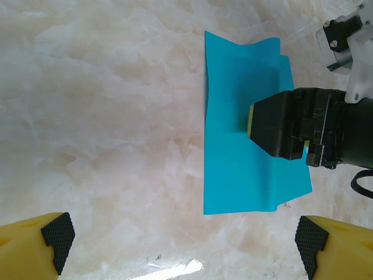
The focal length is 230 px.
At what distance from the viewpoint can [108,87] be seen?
189 mm

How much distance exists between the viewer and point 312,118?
0.601 ft

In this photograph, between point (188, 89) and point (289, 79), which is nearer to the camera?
point (188, 89)

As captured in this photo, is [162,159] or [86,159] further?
[162,159]

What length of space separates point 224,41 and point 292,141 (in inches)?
5.57

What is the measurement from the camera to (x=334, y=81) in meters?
0.396

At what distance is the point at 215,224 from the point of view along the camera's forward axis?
227 millimetres

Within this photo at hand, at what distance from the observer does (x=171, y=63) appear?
224mm

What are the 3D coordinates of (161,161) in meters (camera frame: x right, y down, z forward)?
(-0.019, 0.017, 0.205)

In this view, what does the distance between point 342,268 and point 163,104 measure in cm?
17.5

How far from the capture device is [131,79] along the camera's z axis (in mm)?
200

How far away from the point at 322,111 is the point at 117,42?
0.579 feet

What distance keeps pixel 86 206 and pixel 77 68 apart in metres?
0.106

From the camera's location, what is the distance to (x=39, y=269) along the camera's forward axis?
2.94 inches

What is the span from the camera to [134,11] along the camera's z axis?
8.25 inches

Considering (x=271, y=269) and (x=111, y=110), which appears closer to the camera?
(x=111, y=110)

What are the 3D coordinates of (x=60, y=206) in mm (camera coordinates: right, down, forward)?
(-86, 46, 160)
